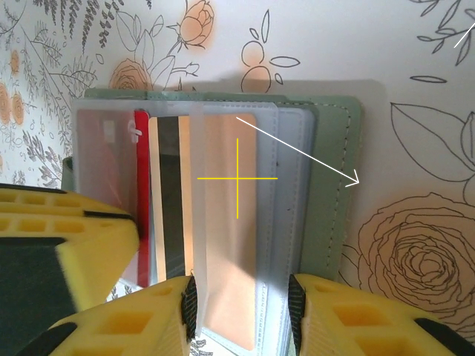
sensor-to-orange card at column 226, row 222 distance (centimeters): 10.2
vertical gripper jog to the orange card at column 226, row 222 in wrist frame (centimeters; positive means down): -1.4
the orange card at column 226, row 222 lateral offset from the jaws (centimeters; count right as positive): -0.6
